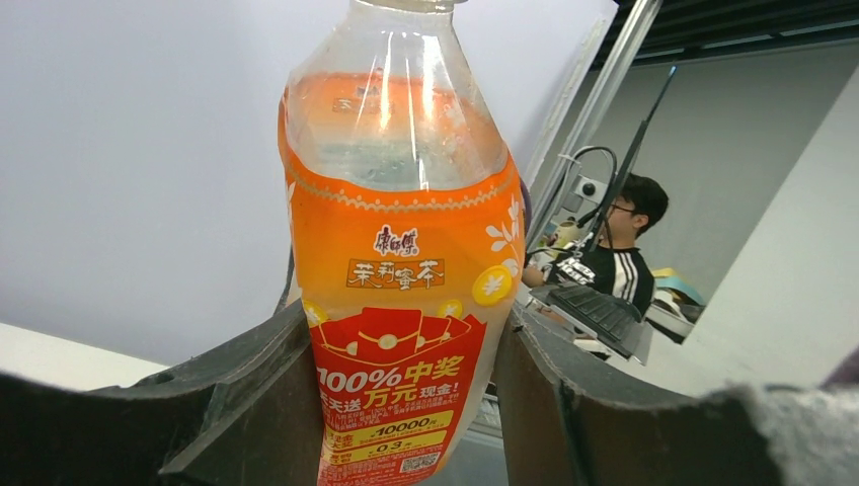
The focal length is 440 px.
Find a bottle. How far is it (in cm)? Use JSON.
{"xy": [406, 225], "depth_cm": 9.7}
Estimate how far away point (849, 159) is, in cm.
208.4
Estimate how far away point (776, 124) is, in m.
2.566
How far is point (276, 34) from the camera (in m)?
0.689
